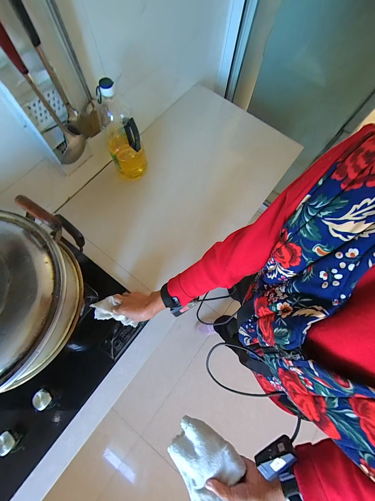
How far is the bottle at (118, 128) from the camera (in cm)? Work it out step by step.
Edges: (103, 77), (135, 179)
Physical size ≈ 31.8 cm
Size in pixels = √((135 − 103)² + (179 − 77)²) = 107 px
Focal length ≈ 200 px
Depth = focal length × physical size / size in pixels = 200 × 31.8 / 107 = 59.4 cm
